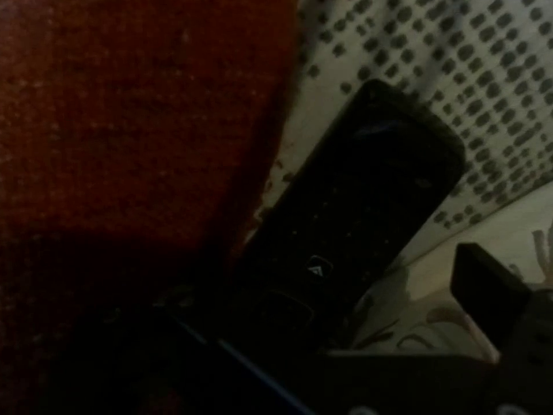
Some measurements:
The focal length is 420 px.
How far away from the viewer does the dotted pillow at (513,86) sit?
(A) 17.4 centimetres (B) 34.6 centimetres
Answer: A
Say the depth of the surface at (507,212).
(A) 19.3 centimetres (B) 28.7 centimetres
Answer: A
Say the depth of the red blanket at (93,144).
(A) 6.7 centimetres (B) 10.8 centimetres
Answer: B
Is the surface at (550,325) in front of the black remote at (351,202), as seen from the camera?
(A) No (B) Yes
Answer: B
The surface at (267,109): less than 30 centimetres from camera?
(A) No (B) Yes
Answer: B
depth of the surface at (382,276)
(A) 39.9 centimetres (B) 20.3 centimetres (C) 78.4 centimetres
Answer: B
